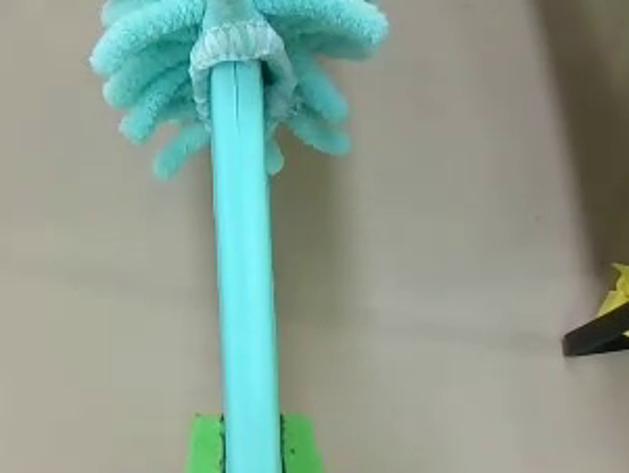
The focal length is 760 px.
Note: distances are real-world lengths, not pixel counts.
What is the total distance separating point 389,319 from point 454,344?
0.113 ft

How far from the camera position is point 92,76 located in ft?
1.326

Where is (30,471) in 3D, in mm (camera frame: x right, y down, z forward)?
(-139, 118, 345)

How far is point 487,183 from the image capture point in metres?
0.388

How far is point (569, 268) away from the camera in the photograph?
0.376 m

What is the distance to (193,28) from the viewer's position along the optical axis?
0.136 m

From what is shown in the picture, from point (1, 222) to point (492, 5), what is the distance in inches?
11.93

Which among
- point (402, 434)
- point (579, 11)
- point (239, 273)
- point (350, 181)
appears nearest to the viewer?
point (239, 273)

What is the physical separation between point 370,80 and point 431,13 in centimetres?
5.7

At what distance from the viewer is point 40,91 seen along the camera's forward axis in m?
0.402

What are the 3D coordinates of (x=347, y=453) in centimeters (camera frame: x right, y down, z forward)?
(1.7, 10.3, 35.1)

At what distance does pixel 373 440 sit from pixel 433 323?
64 mm

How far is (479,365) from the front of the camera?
1.189ft

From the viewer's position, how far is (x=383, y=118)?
0.398m

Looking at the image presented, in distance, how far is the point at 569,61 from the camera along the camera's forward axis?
1.341 feet

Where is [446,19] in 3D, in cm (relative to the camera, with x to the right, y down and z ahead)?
(7.7, -12.2, 41.5)

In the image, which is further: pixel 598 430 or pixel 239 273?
pixel 598 430

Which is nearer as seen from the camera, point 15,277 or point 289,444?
point 289,444

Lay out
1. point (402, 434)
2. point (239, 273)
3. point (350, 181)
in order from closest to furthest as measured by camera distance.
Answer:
point (239, 273)
point (402, 434)
point (350, 181)

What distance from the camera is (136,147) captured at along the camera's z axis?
39.2 cm

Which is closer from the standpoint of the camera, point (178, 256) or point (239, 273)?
point (239, 273)

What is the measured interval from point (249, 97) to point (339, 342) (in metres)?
0.247

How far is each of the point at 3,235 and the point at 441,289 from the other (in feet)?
0.758
